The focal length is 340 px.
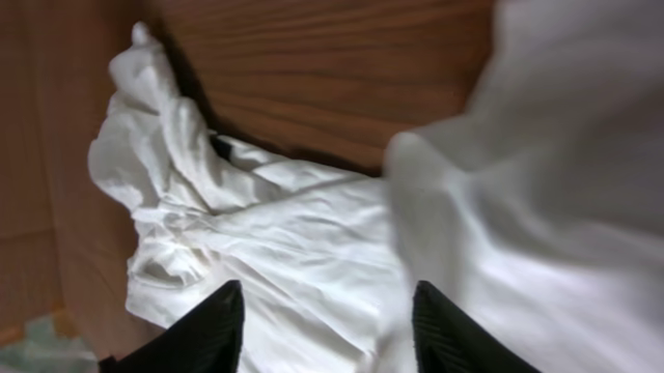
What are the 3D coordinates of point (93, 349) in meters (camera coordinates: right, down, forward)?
(-0.468, 0.328, 0.663)

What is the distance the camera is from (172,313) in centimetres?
35.0

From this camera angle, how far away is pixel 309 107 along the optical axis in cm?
19.8

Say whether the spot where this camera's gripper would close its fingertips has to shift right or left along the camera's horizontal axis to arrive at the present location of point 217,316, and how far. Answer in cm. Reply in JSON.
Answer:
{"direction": "left", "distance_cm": 2.4}

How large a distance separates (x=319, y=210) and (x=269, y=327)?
0.348 feet

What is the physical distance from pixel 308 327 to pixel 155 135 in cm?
20.2

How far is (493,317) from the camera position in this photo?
0.460ft

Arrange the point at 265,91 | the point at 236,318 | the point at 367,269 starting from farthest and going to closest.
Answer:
the point at 265,91 > the point at 367,269 > the point at 236,318

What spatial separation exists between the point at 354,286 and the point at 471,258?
0.060m

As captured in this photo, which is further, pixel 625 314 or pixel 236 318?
pixel 625 314

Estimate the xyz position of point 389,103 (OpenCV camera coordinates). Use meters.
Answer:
(0.029, -0.040, 0.163)

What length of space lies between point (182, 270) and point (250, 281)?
12.9 centimetres

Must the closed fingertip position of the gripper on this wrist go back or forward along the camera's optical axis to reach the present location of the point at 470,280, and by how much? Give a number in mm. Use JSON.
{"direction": "forward", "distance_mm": 48}

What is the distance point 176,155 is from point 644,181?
10.79 inches

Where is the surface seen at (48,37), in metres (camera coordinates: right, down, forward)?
(-0.492, -0.259, 0.585)

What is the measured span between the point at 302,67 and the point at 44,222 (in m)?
0.842

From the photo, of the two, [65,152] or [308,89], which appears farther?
[65,152]

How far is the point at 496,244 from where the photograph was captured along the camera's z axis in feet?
0.439

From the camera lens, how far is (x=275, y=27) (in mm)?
209

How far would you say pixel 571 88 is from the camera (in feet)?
0.379

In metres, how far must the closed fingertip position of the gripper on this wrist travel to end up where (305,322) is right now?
0.123

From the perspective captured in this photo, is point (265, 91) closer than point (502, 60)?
No

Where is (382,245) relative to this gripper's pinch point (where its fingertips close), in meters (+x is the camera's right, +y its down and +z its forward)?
(0.025, -0.007, 0.064)

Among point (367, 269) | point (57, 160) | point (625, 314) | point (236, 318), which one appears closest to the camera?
point (236, 318)

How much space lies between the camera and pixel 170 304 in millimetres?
348

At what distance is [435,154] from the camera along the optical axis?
5.84 inches

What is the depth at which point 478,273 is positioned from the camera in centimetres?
14.1
